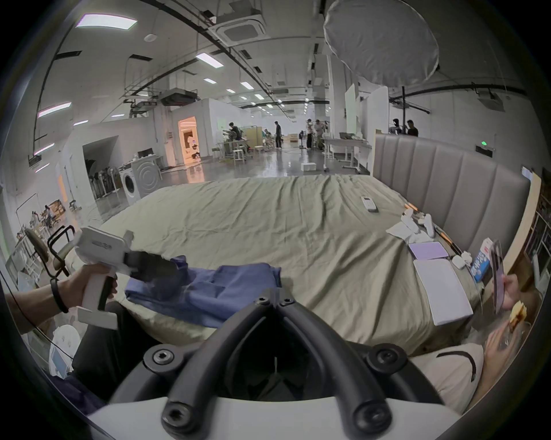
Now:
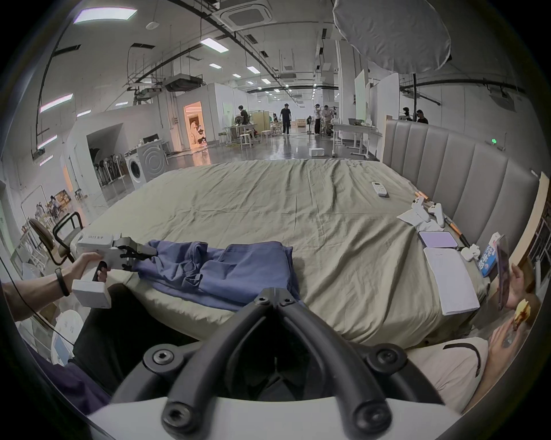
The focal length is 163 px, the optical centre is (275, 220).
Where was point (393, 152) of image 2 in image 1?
[383, 166]
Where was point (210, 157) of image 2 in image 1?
[204, 173]
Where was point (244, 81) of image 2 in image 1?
[238, 97]
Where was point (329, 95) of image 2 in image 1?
[321, 110]
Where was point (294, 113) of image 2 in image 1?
[287, 128]
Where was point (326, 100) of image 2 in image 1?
[318, 114]
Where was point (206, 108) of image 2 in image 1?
[200, 123]
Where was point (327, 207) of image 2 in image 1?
[317, 225]
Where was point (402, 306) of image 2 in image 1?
[391, 321]
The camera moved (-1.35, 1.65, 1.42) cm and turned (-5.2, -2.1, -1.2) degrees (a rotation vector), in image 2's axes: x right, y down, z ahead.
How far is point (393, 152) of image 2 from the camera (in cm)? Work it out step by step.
In image 1: (383, 166)
Lens distortion: too large to triangulate
Depth: about 83.7 cm
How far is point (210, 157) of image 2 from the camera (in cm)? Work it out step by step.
In image 1: (204, 173)
Lens distortion: too large to triangulate
Depth: about 429.7 cm
